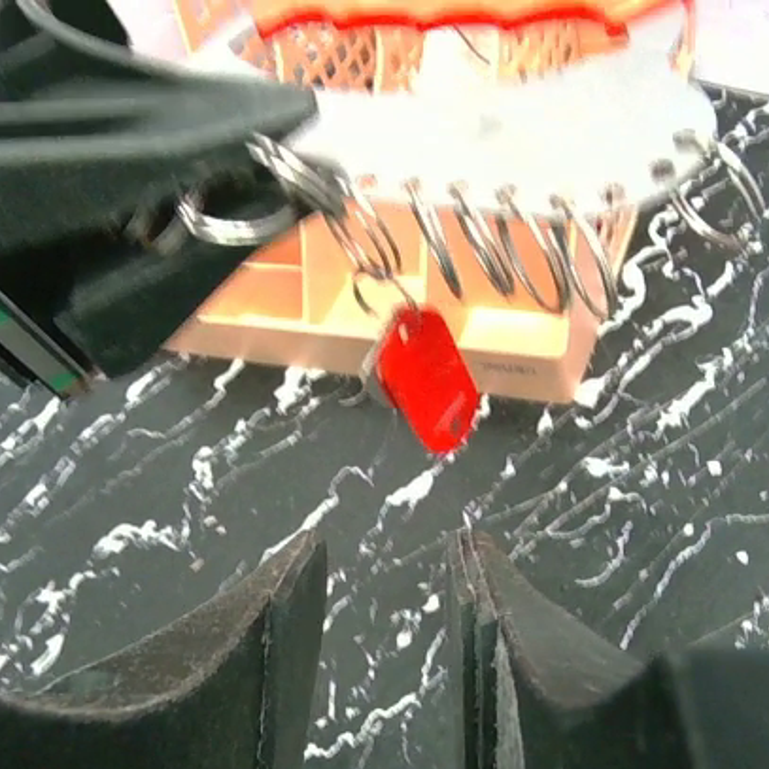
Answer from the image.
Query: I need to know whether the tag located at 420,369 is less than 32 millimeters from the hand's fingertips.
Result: no
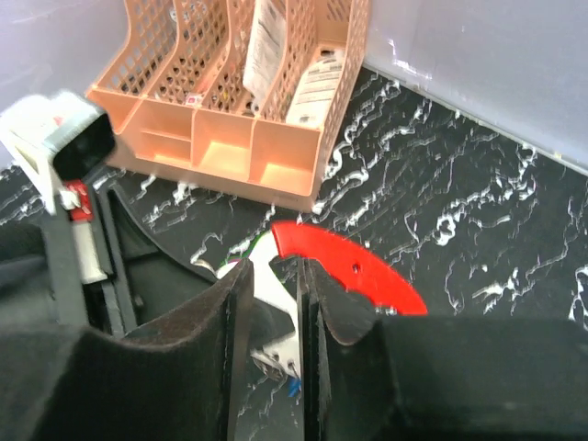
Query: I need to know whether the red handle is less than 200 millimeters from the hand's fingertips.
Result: yes
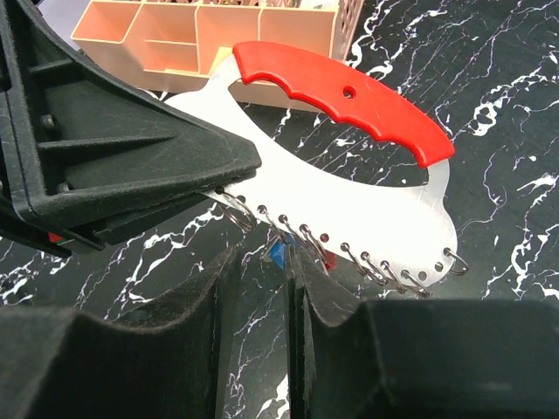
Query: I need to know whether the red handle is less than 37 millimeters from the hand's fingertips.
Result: no
